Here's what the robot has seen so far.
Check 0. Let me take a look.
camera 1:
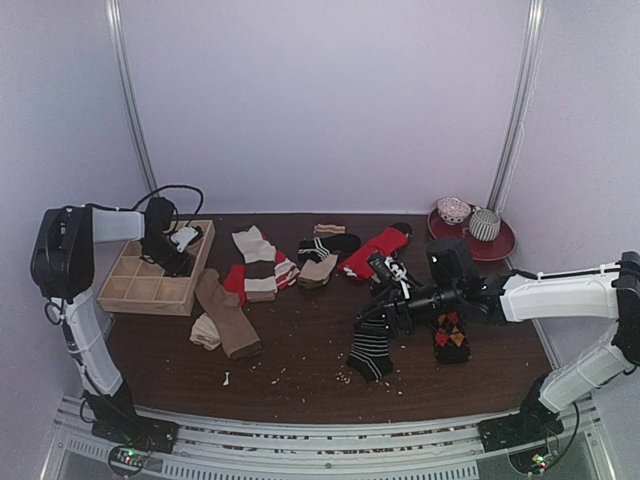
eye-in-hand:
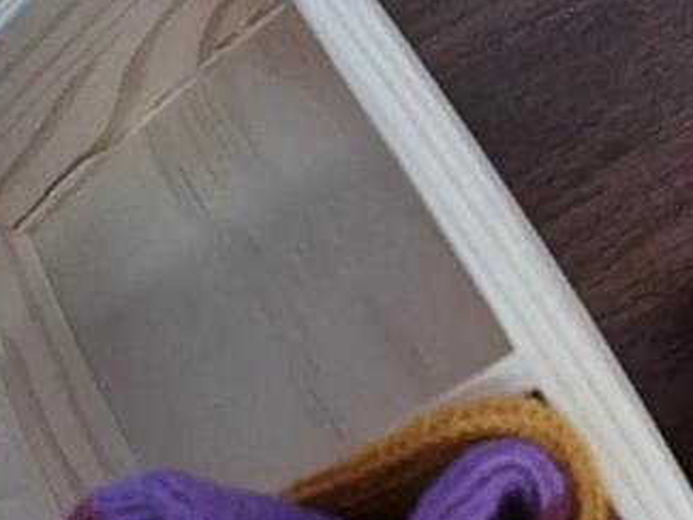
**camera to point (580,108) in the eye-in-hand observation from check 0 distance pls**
roughly 115 millimetres

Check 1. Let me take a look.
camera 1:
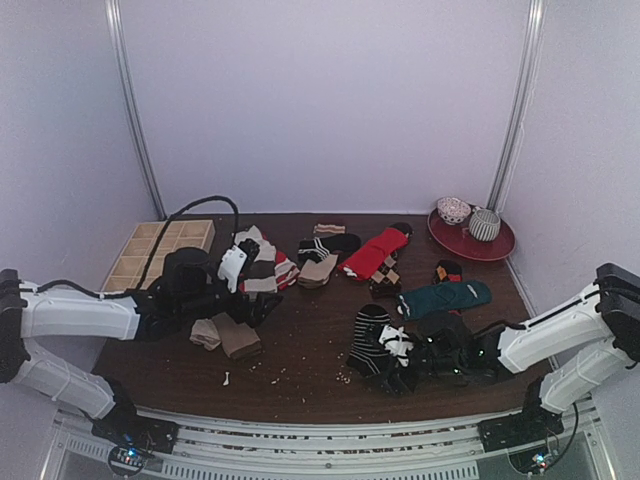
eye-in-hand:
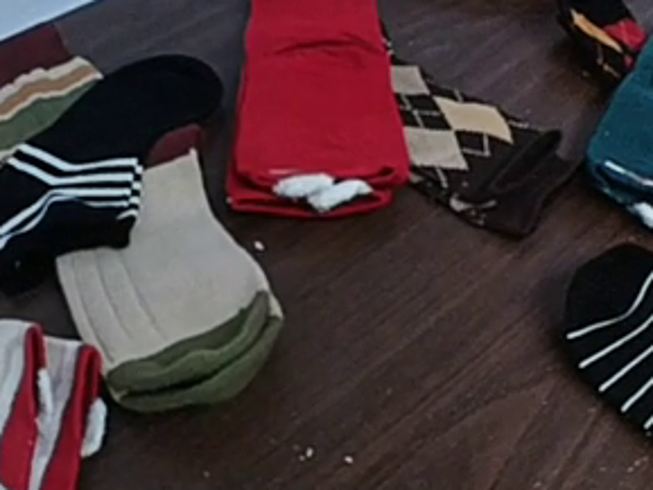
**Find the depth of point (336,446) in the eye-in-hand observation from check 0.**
roughly 124 millimetres

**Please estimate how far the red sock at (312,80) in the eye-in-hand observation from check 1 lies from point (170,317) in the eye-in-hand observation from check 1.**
roughly 172 millimetres

